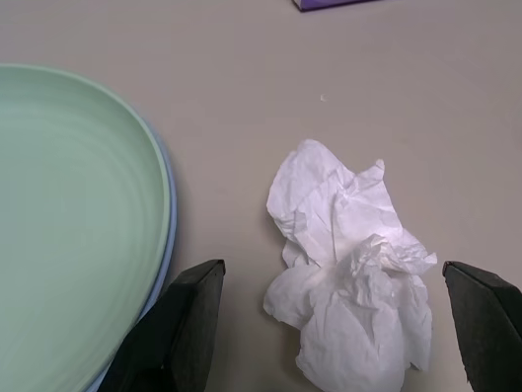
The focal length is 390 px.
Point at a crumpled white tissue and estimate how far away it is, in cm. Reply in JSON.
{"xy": [348, 298], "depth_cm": 13.7}
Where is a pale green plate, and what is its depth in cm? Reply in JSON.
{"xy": [61, 248], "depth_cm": 16.4}
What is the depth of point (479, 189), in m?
0.20
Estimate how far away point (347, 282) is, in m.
0.14
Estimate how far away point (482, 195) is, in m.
0.19
